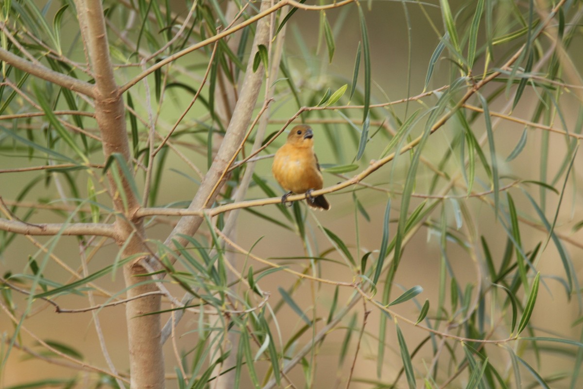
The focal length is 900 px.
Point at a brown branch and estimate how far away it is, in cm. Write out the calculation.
Location: (104, 306)
Edges: (56, 311), (162, 292)
Apparent size = √((162 − 56)² + (311 − 292)²) = 108 px
Real size ≈ 11.4 cm
Distance from the camera = focal length × real size ÷ apparent size = 900 × 11.4 ÷ 108 = 95.0 cm
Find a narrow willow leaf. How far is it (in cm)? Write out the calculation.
Location: (492, 152)
Edges: (483, 96), (496, 217)
Apparent size = √((496 − 483)² + (217 − 96)²) = 122 px
Real size ≈ 12.1 cm
Distance from the camera = focal length × real size ÷ apparent size = 900 × 12.1 ÷ 122 = 89.3 cm
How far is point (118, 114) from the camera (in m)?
0.99
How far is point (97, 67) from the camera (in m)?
0.97
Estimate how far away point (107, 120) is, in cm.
98.9
